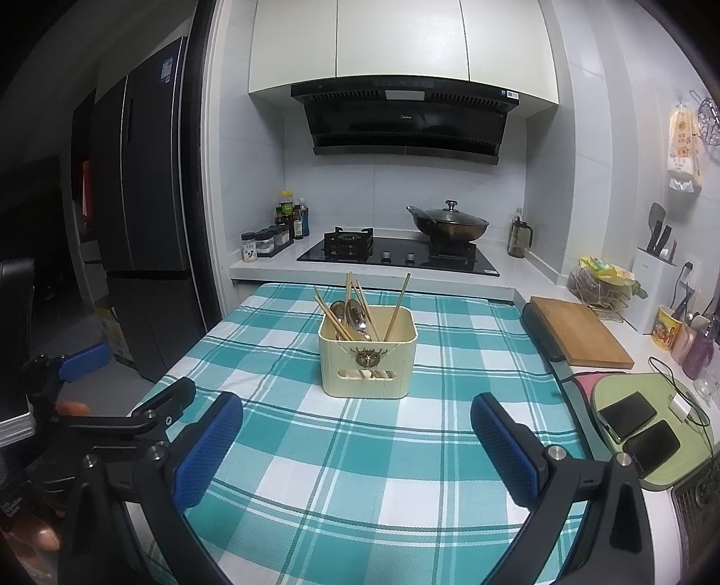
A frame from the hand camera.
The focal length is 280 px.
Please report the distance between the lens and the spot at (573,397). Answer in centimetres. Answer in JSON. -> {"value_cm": 39.5}
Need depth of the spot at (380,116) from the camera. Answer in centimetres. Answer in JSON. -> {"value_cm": 97.9}
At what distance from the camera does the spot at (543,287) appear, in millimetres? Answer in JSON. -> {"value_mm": 813}
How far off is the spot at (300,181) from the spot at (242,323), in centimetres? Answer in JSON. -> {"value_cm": 96.9}
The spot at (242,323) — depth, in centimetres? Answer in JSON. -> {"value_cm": 72.1}
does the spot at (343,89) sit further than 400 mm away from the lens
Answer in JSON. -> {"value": true}
